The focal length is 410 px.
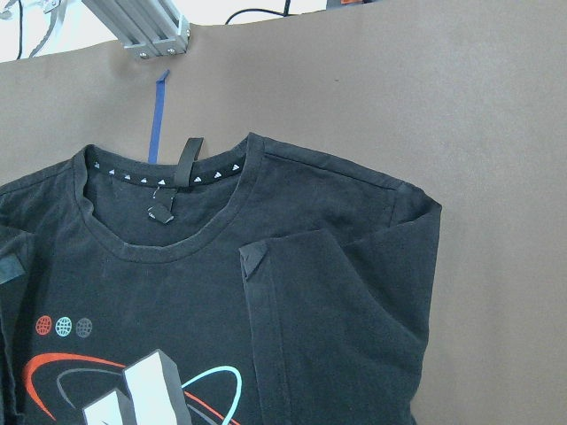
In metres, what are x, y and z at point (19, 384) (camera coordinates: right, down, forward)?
(-0.245, 0.161, 0.377)

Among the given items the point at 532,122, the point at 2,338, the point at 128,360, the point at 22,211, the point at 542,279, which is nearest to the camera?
the point at 542,279

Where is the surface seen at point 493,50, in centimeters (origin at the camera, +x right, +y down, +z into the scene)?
(18.3, -14.0, 35.7)

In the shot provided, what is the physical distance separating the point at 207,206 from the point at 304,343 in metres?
0.152

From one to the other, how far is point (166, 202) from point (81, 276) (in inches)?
4.34

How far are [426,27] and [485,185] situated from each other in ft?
0.528

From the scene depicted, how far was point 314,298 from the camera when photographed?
0.321m

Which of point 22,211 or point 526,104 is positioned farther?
point 22,211

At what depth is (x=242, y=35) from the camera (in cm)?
42.5

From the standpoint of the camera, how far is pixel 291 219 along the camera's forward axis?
358mm

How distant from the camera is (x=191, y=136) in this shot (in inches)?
16.17

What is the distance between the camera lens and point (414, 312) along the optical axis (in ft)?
0.995

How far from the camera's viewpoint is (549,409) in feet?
0.916

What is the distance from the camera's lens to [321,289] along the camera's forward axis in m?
0.321

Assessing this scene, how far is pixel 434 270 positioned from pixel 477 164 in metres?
0.097

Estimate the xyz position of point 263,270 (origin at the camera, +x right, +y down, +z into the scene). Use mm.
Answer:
(-18, 51, 349)

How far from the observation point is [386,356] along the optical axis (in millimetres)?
290

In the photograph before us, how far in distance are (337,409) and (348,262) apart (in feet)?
0.351

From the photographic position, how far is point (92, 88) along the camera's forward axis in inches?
18.00

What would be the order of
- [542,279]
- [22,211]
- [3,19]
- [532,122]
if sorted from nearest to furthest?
[542,279] → [532,122] → [22,211] → [3,19]

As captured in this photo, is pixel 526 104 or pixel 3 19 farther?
pixel 3 19

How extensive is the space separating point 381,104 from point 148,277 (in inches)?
10.46
